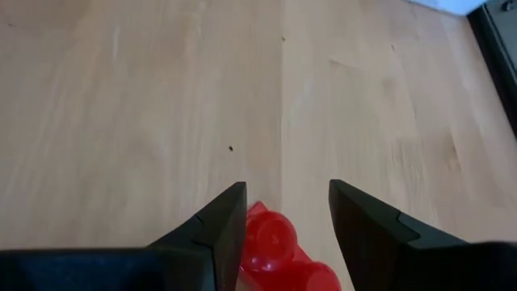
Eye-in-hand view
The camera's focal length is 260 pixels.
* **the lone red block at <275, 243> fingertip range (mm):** 27
